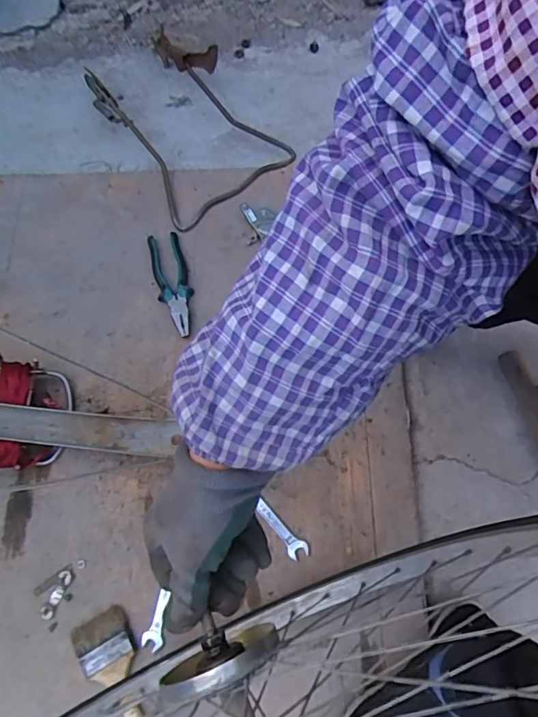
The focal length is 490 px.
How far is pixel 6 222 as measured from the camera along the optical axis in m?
0.867

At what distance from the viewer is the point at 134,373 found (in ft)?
2.579

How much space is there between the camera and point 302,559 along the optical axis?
676 millimetres

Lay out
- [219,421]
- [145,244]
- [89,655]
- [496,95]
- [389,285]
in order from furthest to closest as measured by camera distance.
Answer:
1. [145,244]
2. [89,655]
3. [219,421]
4. [389,285]
5. [496,95]

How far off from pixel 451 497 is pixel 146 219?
26.79 inches

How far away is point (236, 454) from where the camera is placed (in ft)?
1.006

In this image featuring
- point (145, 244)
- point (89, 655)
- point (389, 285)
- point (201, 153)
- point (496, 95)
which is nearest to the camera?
point (496, 95)

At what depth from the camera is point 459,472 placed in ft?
2.398

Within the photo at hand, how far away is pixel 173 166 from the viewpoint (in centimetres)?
92.9

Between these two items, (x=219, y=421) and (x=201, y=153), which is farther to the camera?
(x=201, y=153)

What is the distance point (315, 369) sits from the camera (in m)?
0.286

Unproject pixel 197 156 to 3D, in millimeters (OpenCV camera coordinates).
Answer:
(-140, -396, 960)

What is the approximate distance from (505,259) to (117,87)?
1.006 metres

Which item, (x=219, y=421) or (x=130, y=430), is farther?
(x=130, y=430)

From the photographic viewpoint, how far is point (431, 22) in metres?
0.201

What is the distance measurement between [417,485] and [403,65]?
0.612 m

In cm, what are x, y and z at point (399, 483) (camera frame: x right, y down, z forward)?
(18.4, 17.6, 69.1)

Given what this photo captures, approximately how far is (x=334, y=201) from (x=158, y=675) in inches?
23.44

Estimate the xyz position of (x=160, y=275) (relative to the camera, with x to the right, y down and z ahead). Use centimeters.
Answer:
(-18.2, -13.9, 81.7)

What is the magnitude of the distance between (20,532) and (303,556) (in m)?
0.410

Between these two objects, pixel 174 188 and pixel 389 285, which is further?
pixel 174 188

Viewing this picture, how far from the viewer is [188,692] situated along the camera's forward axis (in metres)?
0.314

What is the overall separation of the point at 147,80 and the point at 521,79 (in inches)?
40.92
